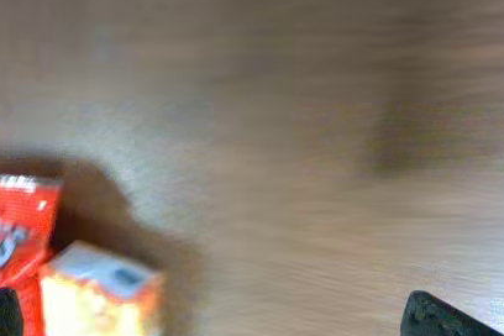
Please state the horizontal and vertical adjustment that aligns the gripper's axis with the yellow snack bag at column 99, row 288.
left by 46 millimetres, down by 45 millimetres
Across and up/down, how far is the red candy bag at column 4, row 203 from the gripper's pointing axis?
left by 104 millimetres, down by 30 millimetres
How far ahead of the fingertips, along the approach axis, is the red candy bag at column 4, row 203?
roughly 102 millimetres
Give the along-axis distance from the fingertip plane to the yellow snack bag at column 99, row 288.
roughly 57 millimetres
